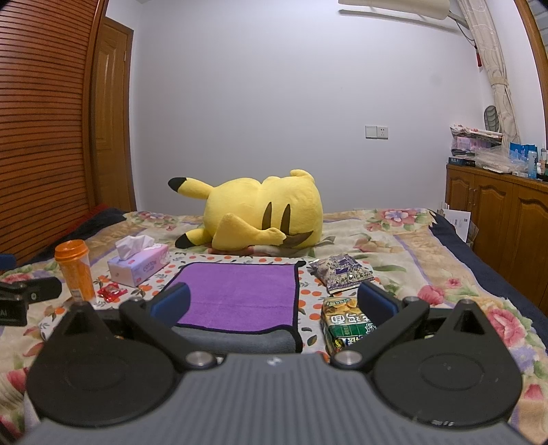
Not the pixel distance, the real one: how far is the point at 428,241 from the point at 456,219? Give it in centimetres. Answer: 90.3
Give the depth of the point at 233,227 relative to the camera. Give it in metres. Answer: 0.697
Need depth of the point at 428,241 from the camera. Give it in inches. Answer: 30.6
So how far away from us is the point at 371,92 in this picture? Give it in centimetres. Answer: 155.8
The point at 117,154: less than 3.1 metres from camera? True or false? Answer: true
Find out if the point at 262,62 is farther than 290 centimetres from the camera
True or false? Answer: false
